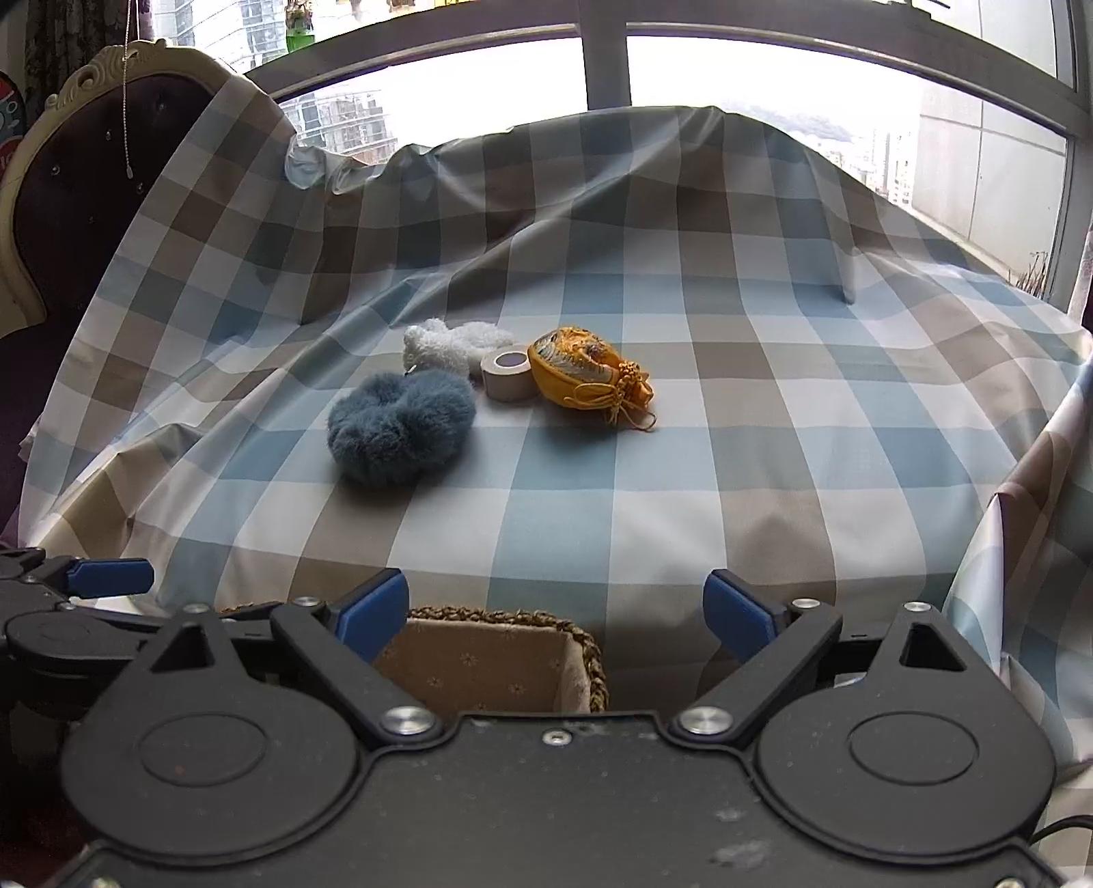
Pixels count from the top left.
Prompt: How far does the embroidered orange drawstring pouch extend at its longest, in meters? Reply in plain English.
Response: Approximately 0.09 metres.

Prompt: Which is at less depth: the white plush or the embroidered orange drawstring pouch? Reply in plain English.
Response: The embroidered orange drawstring pouch is closer to the camera.

